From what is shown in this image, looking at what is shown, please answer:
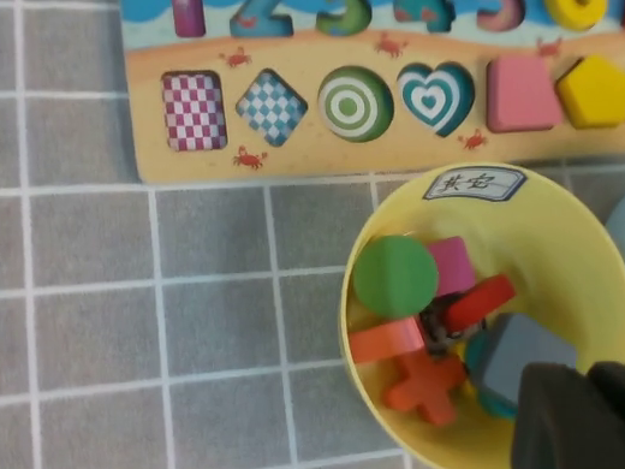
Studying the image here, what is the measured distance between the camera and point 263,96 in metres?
0.310

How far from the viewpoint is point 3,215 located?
27.8cm

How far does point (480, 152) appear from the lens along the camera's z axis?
33.0cm

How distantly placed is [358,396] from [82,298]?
4.52 inches

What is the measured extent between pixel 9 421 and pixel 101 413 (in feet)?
0.104

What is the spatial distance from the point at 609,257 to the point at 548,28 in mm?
127

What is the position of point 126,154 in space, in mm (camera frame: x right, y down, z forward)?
(-74, -32, 295)

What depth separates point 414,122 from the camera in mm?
327

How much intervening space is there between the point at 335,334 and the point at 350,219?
5.0cm

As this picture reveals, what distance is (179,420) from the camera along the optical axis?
0.903ft

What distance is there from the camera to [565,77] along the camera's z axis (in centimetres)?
34.2

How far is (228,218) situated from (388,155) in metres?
0.076

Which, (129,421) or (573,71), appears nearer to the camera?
(129,421)

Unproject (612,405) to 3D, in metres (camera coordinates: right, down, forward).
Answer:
(0.040, 0.023, 0.097)

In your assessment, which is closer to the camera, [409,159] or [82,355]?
[82,355]

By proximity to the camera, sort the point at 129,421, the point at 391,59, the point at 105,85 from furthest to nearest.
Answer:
1. the point at 391,59
2. the point at 105,85
3. the point at 129,421

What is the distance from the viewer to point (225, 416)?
0.279 meters

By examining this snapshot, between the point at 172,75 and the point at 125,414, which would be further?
the point at 172,75

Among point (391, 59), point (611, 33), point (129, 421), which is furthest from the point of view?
point (611, 33)

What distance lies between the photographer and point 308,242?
0.304m

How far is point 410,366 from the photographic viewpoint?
11.29 inches

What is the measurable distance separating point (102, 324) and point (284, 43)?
140 millimetres

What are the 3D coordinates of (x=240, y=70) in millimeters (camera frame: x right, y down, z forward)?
(-30, -69, 311)
